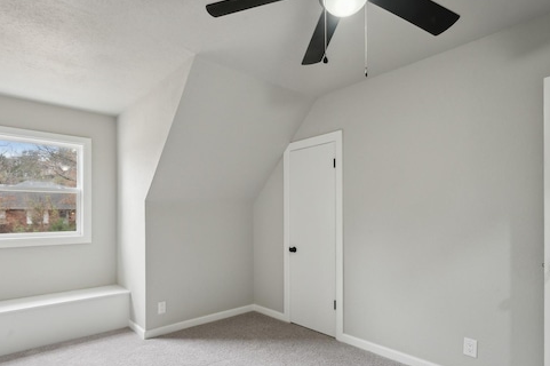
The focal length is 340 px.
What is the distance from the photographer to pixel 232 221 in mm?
4094

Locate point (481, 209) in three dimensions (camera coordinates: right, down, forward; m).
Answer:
(1.45, 0.20, 2.49)

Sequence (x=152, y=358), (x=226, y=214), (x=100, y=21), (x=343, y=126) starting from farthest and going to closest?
1. (x=226, y=214)
2. (x=343, y=126)
3. (x=152, y=358)
4. (x=100, y=21)

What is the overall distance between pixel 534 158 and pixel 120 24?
9.12ft

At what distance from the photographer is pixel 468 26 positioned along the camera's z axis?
2399 mm

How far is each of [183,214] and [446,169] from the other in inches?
99.9

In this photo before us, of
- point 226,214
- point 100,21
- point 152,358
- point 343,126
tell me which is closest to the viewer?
point 100,21

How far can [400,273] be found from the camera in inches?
113

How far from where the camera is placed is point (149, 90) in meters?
3.33

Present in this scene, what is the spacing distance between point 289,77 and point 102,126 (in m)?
2.36

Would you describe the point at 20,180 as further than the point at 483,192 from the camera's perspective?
Yes

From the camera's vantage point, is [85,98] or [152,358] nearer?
[152,358]

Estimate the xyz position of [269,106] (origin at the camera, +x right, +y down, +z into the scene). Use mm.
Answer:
(-66, -743, 3417)

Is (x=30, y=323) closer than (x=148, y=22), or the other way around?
(x=148, y=22)

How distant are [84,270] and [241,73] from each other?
2.80 meters

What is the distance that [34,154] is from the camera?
3536 mm

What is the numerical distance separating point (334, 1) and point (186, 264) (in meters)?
2.97

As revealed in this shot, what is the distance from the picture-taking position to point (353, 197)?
3.24 meters

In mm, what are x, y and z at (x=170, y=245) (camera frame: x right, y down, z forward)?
(-1114, 668, 3528)

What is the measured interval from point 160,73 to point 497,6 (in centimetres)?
244

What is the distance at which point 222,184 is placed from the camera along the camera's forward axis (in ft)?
12.5

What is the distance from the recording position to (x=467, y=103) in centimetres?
261

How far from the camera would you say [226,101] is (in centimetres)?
311
